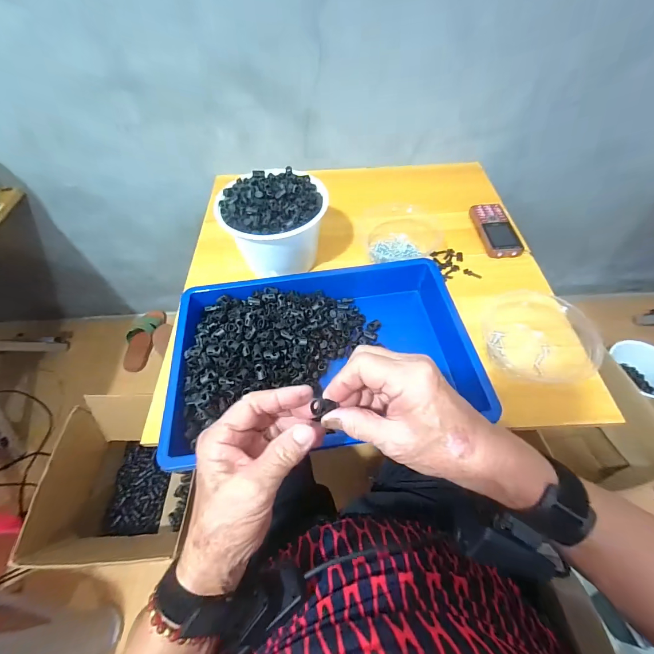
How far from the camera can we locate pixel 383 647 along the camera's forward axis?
0.675ft

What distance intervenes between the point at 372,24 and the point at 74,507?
109.9 centimetres

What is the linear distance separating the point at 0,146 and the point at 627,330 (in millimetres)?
1770

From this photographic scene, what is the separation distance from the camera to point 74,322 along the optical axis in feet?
3.71

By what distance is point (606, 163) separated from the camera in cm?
84.6

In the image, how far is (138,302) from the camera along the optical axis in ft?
3.75

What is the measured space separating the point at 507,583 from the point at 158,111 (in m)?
0.90

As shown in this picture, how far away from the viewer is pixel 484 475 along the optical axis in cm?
21.5

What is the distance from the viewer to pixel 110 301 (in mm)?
1185

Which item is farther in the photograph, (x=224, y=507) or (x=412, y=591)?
(x=412, y=591)

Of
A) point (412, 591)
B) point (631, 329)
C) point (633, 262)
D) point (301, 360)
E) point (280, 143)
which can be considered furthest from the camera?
point (631, 329)

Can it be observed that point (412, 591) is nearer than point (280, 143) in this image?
Yes

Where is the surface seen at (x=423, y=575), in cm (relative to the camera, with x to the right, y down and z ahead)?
(8.0, 20.6, 26.6)

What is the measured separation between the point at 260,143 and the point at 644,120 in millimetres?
893

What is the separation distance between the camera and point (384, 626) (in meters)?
0.22

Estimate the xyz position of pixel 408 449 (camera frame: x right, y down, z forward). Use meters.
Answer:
(0.057, 0.086, 0.224)

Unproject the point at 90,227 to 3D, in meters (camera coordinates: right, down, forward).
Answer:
(-0.641, -0.270, 0.870)

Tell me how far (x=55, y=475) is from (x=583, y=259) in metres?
1.48

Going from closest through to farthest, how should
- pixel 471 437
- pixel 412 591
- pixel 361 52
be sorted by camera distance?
pixel 471 437 → pixel 412 591 → pixel 361 52

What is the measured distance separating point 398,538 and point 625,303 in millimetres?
1260

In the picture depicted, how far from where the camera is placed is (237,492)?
0.22m

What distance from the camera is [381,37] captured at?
57.2 cm

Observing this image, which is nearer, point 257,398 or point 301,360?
point 257,398
